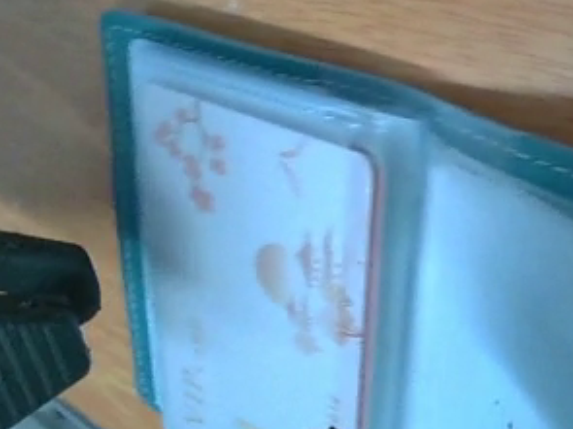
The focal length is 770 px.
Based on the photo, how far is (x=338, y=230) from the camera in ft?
0.421

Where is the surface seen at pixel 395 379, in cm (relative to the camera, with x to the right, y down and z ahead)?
(2.0, 3.0, 13.8)

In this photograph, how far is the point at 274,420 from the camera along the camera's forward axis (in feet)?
0.520

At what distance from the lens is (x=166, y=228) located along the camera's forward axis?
0.539ft

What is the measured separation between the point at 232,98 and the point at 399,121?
34 millimetres

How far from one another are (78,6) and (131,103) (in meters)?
0.033

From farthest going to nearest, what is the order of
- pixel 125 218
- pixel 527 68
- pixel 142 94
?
1. pixel 125 218
2. pixel 142 94
3. pixel 527 68

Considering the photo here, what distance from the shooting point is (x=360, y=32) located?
5.02 inches

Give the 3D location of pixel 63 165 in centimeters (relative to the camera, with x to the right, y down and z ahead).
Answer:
(-5.7, -1.3, 21.0)

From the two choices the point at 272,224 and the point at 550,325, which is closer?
the point at 550,325

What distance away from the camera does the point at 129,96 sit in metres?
0.165

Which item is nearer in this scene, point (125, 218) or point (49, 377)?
point (49, 377)

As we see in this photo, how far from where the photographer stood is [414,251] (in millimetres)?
127

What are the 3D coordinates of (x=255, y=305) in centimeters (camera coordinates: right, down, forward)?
(-0.6, 1.8, 15.0)

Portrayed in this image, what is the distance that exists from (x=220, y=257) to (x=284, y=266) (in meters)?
0.018

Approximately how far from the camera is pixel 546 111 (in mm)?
108

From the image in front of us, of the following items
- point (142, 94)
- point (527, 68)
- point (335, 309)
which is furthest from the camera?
point (142, 94)

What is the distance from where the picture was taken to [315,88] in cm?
13.0

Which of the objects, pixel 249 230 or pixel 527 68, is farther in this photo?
pixel 249 230

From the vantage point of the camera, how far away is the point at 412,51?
12.1 cm

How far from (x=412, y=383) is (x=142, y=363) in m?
0.087

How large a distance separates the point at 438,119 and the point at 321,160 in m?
0.020

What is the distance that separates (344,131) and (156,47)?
2.01 inches
